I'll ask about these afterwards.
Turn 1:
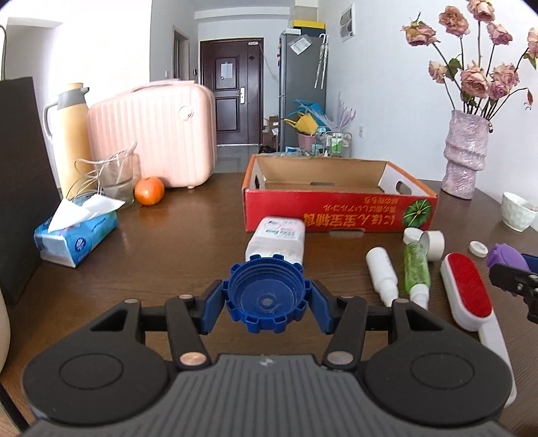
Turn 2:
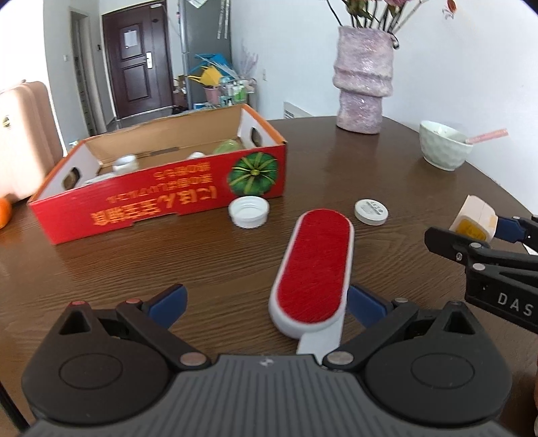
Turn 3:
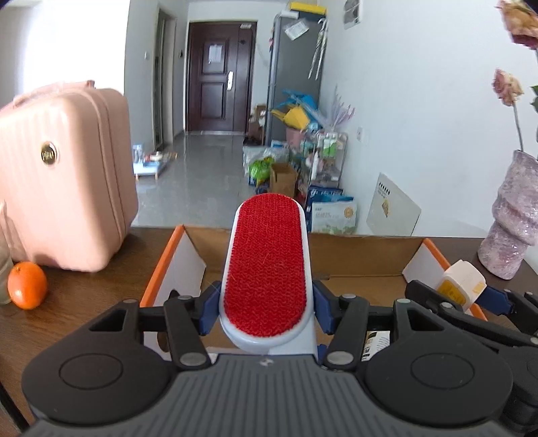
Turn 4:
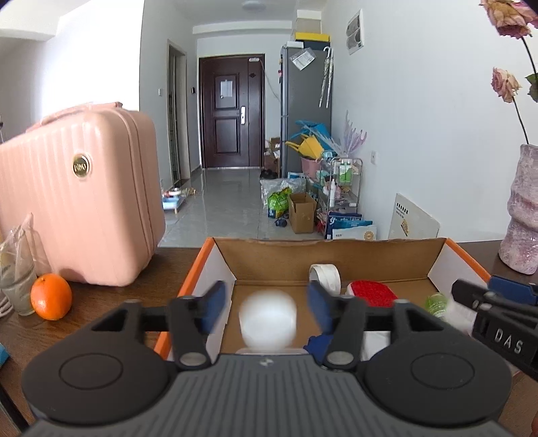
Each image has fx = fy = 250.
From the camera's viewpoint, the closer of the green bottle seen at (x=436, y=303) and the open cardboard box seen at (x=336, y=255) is the green bottle.
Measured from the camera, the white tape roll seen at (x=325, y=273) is 27.3 centimetres away.
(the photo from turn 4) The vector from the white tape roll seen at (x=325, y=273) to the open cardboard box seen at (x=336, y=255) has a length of 3.9 centimetres.
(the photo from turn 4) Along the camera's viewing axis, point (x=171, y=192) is 272.7 centimetres out.
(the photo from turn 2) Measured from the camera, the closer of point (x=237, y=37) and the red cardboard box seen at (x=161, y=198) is the red cardboard box seen at (x=161, y=198).
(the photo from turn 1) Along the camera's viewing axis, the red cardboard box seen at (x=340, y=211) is 36.6 centimetres out.
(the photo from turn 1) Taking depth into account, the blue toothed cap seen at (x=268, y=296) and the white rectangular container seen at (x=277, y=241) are 14.5 centimetres apart.
